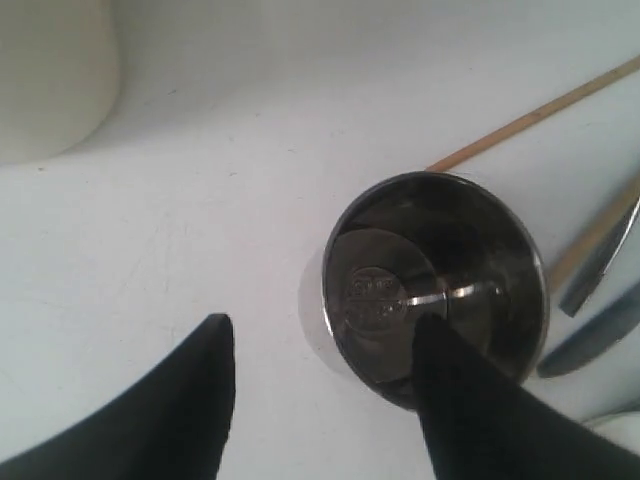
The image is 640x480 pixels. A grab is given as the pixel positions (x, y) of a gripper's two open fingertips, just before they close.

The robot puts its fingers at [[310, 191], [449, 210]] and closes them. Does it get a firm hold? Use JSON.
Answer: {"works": false, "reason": "finger_hits_object"}

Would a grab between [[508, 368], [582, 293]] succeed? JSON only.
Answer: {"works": false, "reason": "finger_hits_object"}

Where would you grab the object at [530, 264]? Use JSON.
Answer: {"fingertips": [[320, 234], [436, 169]]}

